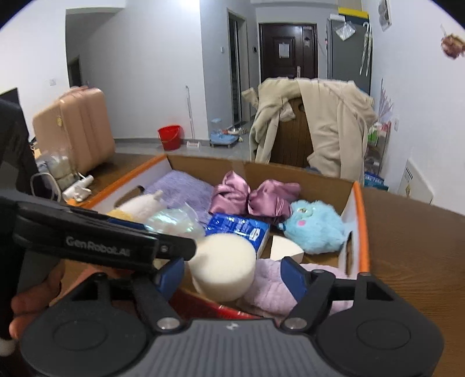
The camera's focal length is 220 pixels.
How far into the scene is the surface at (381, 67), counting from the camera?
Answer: About 55 inches from the camera.
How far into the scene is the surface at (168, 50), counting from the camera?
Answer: About 84 inches from the camera.
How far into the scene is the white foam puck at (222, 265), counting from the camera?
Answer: About 6 inches from the camera.
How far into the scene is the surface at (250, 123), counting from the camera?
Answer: About 149 inches from the camera.
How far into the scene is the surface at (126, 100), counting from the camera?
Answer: About 111 inches from the camera.
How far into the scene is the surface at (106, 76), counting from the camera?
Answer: About 104 inches from the camera.
